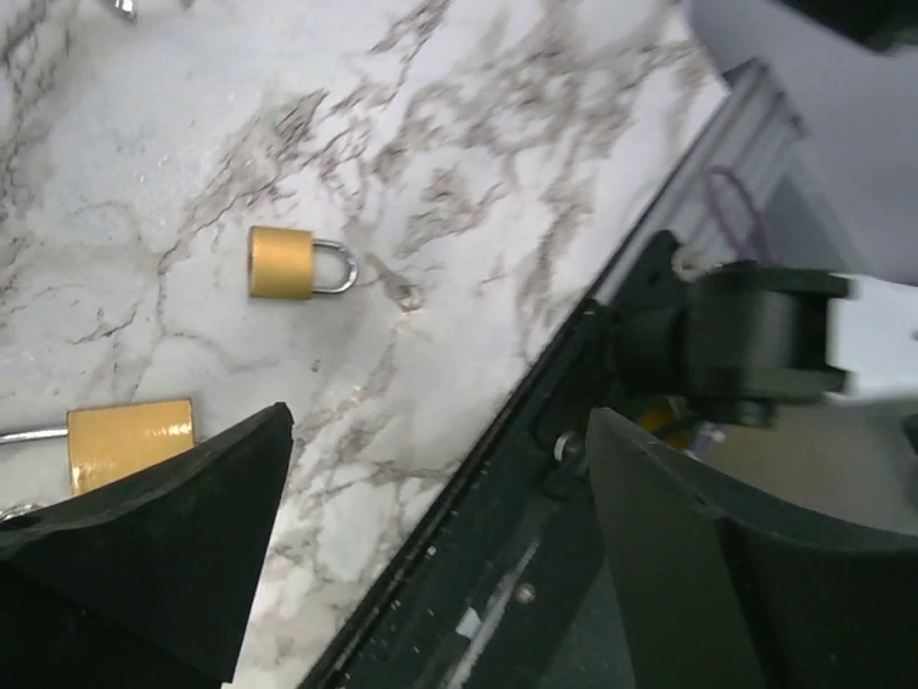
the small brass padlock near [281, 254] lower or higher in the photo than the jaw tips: higher
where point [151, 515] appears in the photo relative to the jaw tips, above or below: below
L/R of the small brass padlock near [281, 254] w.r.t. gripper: left
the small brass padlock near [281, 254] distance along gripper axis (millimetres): 142
